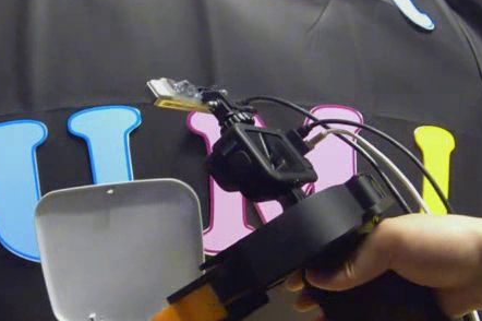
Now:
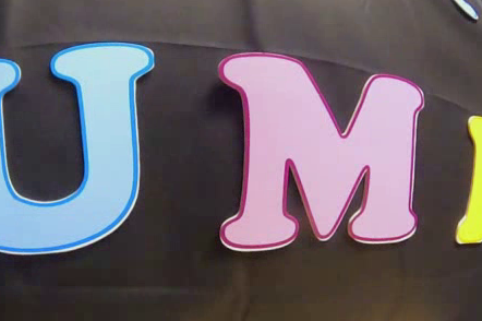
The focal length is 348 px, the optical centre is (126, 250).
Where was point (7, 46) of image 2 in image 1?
[35, 110]
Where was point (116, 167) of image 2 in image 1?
hidden
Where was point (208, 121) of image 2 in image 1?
[184, 157]
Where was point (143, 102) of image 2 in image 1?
[134, 149]
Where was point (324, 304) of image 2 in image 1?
[291, 297]
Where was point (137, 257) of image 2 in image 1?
hidden
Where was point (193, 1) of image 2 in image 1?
[168, 68]
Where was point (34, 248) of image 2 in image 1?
hidden
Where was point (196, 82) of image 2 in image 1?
[173, 126]
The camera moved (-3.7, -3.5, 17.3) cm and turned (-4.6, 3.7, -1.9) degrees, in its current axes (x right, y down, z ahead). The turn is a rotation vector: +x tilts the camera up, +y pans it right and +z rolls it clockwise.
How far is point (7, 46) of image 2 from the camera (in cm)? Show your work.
In image 1: (35, 110)
Lens distortion: too large to triangulate
Estimated depth ≈ 35.9 cm
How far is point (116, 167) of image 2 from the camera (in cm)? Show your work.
In image 1: hidden, so can't triangulate
Estimated depth ≈ 42.5 cm
